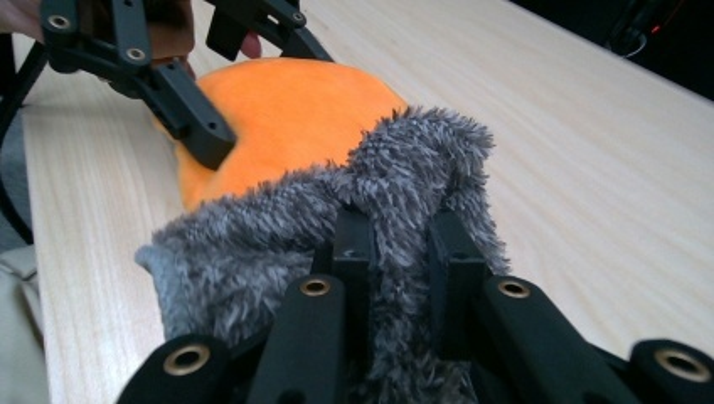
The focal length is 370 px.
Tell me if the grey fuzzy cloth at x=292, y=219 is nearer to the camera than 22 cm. Yes.
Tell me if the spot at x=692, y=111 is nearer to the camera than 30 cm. No.
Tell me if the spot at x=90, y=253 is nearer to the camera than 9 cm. No.
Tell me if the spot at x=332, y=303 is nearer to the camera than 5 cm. No.
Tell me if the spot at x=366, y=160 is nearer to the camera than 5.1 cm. No.
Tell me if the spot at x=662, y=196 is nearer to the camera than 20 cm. No.
